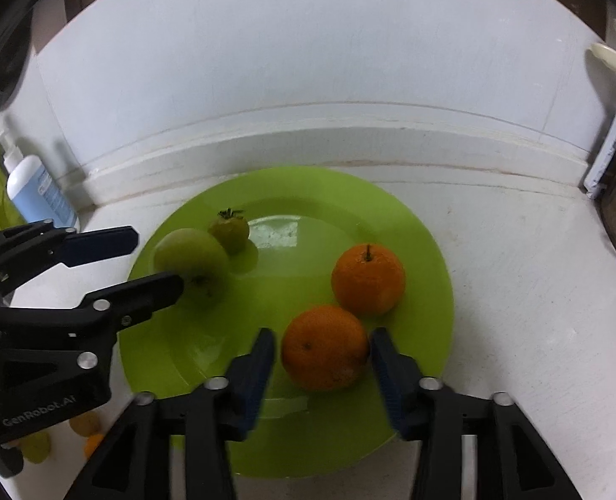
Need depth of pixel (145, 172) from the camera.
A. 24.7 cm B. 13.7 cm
A. 24.7 cm
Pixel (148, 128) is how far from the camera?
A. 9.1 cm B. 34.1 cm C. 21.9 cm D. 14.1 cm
C. 21.9 cm
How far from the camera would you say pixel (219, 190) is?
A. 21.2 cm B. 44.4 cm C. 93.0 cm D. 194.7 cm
A. 21.2 cm
